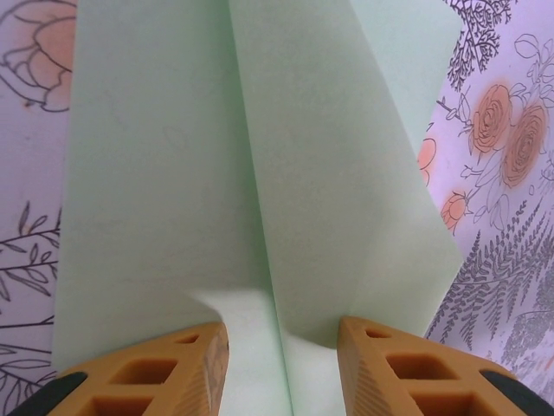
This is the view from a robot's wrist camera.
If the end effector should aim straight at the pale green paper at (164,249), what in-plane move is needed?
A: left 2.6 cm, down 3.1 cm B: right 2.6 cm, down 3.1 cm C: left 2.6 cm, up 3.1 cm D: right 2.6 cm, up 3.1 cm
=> C
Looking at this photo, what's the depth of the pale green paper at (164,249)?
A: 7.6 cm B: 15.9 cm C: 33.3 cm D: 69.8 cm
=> A
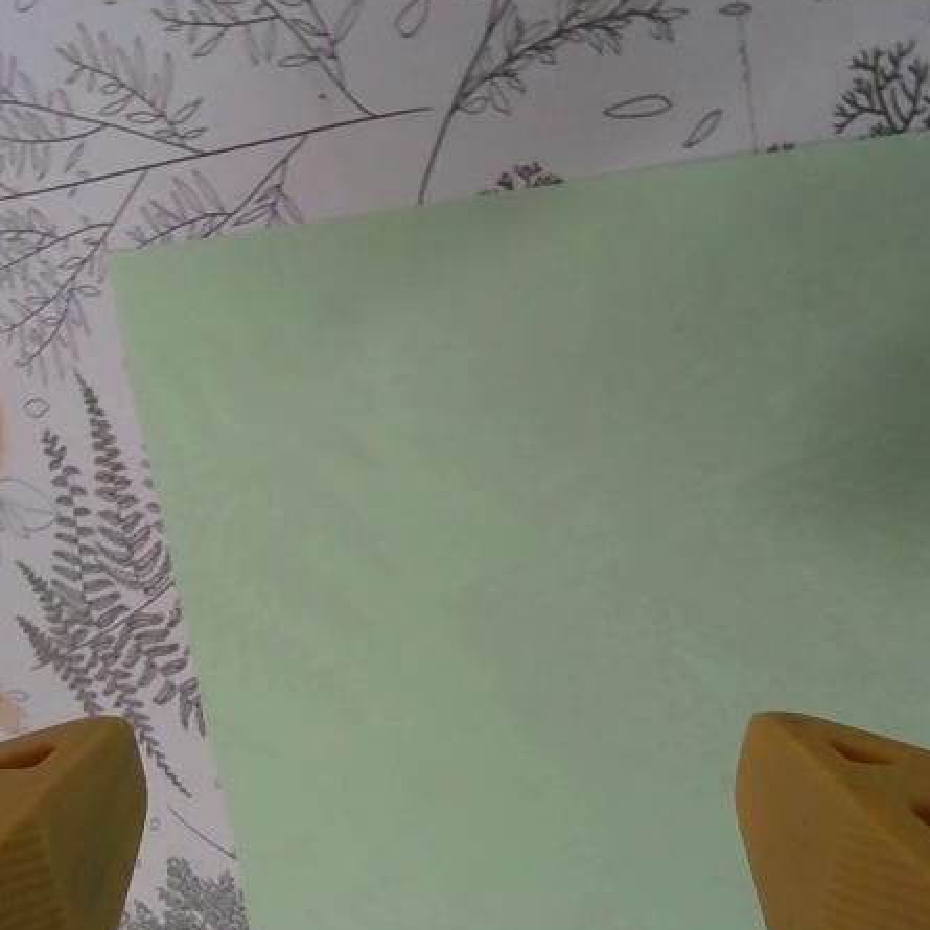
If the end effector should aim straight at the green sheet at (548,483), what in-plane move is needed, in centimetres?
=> right 1.8 cm, up 0.7 cm
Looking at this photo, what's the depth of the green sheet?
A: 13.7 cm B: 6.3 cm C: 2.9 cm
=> A
